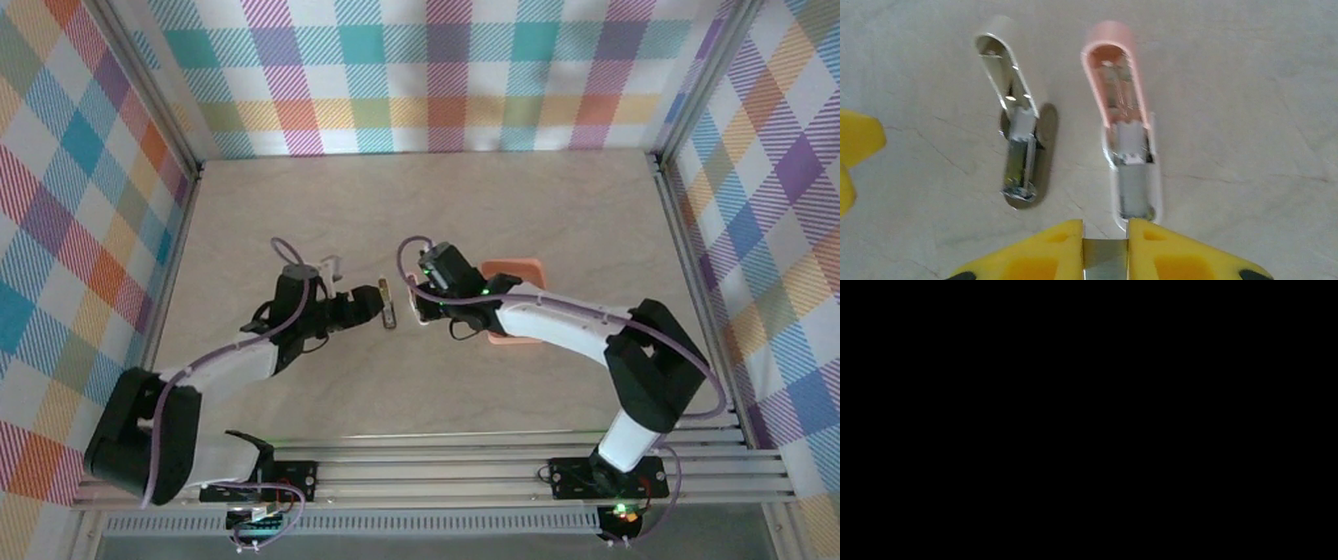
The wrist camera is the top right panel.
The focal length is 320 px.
The staple strip at column 1104, row 272 — depth? Give it in mm. Number only.

95

Gripper-to-staple strip at column 1104, row 272 alignment offset, please. Give it in mm. Number only. Positive means right and up.

+0, -11

